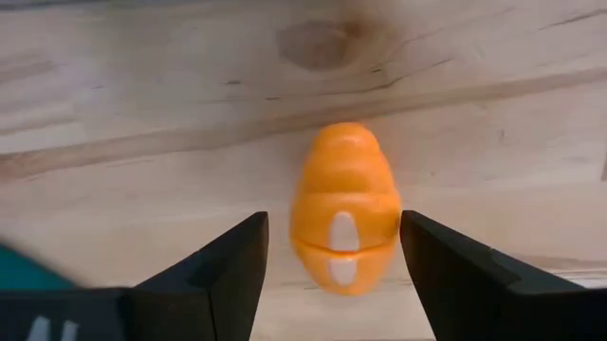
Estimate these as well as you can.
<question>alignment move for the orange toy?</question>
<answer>0.2 cm right, 0.3 cm up.</answer>
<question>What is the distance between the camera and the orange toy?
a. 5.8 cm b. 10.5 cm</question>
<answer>b.</answer>
